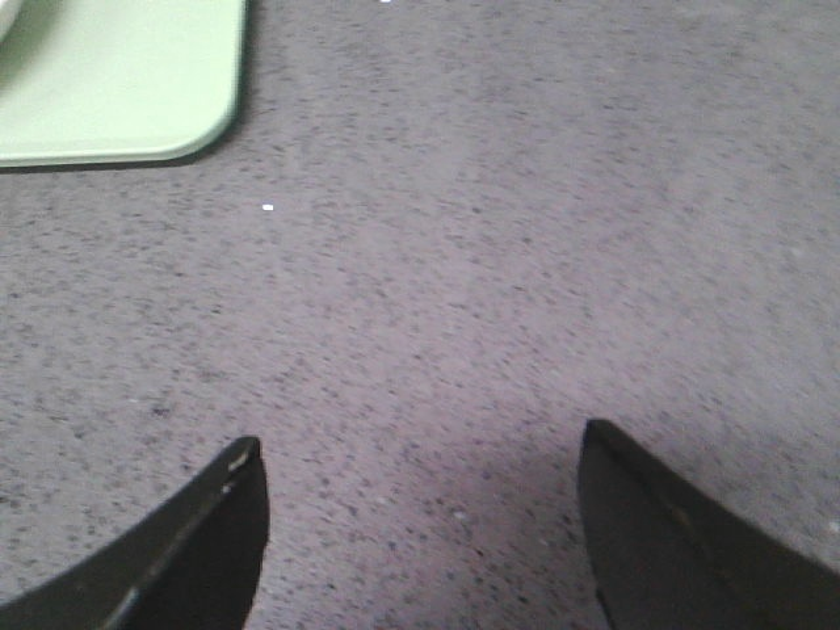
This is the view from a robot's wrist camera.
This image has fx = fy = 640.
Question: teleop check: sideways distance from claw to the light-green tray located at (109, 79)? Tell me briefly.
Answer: Just about 160 millimeters to the left.

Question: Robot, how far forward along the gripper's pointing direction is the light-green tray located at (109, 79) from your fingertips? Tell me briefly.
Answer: Looks like 248 millimeters.

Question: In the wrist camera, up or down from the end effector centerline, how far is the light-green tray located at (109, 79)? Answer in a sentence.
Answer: Nudge it 60 millimeters up.

